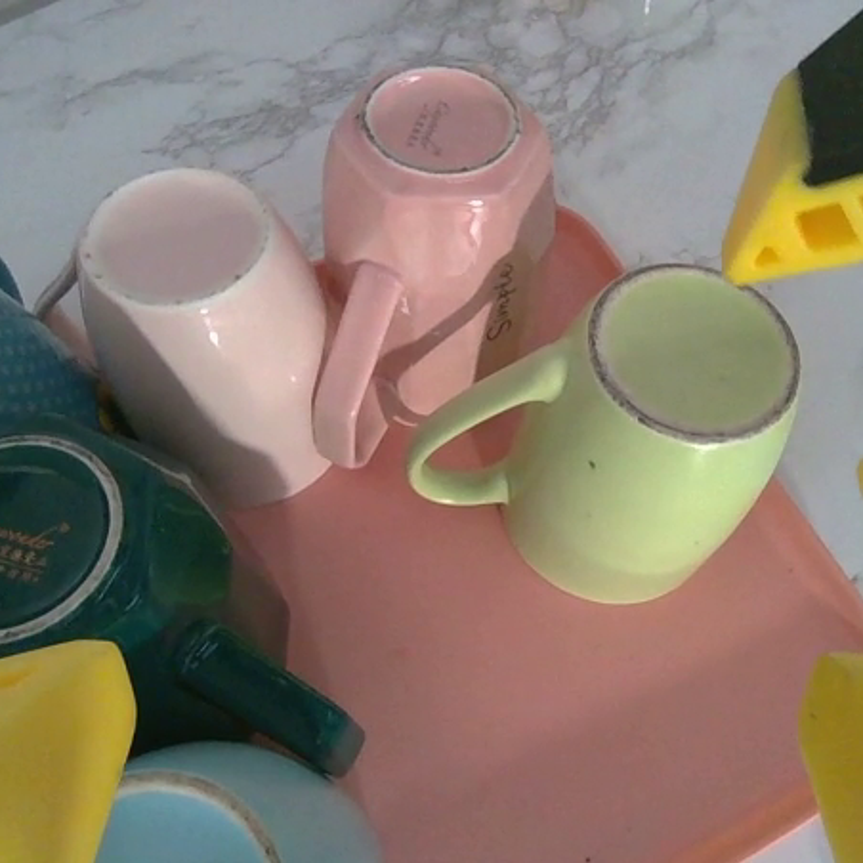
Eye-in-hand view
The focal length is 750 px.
Prompt: Cutting the photo along a vertical line between the pearly pink mug at [438, 189] and the pale green ceramic mug at [646, 449], which half, left or right, would the pale green ceramic mug at [646, 449] end up in?
[1] left
[2] right
Response: 2

Prompt: If the frame were rotated by one half-turn, where would the pale green ceramic mug at [646, 449] sit relative to the pearly pink mug at [438, 189], left or right?
[1] right
[2] left
Response: 2

Prompt: If this photo were flipped top-to-bottom, on which side would the tray at [569, 755] appear, right or left?
[1] right
[2] left
Response: 1

